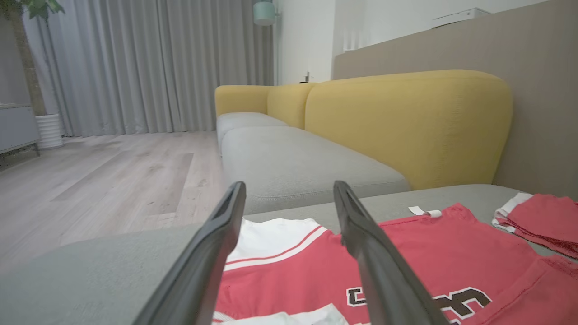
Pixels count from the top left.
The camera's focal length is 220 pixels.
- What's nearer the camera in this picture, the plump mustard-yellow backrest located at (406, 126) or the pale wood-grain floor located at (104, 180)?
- the plump mustard-yellow backrest
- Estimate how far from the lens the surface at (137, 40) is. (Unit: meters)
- 2.883 m
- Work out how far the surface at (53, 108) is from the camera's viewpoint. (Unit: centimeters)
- 262.5 cm
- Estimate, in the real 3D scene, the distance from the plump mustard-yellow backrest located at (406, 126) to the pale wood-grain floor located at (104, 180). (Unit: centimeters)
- 188.0 cm
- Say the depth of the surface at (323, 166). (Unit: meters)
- 0.716 m
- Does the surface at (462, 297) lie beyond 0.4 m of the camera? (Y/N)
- N
